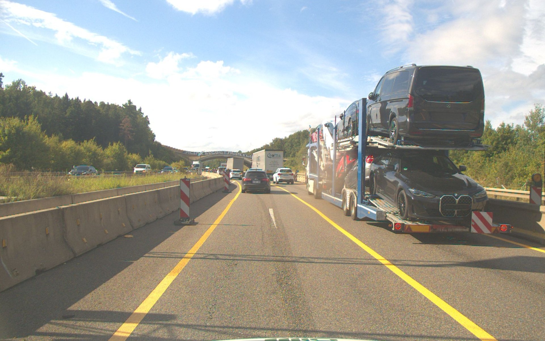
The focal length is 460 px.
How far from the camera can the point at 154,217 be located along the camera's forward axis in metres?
13.0

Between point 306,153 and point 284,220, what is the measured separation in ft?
51.8

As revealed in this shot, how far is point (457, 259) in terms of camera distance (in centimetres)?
808

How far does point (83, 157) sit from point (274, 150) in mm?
28816

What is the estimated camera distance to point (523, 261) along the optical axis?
802 cm

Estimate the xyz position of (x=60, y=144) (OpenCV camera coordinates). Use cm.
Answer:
(-2842, -289, 6016)

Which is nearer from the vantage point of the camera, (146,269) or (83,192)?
(146,269)

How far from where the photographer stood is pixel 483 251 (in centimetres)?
894

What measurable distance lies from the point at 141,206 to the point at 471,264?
8.41 metres

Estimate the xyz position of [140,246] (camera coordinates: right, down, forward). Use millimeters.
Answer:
(-2658, 1465, 8942)

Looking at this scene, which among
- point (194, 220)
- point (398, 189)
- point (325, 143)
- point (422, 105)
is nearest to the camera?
point (422, 105)

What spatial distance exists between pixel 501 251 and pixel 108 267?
728cm

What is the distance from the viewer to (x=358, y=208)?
1428 cm

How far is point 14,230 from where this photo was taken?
6.12 m

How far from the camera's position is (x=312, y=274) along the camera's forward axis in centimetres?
681

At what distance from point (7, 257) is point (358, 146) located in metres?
11.3

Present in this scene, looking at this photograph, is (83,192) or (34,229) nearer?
(34,229)

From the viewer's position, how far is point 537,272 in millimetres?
6990

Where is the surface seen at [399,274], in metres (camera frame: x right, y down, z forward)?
(1.82, 1.50, 6.78)

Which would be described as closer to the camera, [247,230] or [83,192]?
[247,230]

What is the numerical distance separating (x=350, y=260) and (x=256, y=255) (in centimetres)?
167

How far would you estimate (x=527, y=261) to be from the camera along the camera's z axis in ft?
26.2

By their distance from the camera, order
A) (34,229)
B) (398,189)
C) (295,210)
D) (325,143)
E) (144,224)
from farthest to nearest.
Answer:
1. (325,143)
2. (295,210)
3. (144,224)
4. (398,189)
5. (34,229)
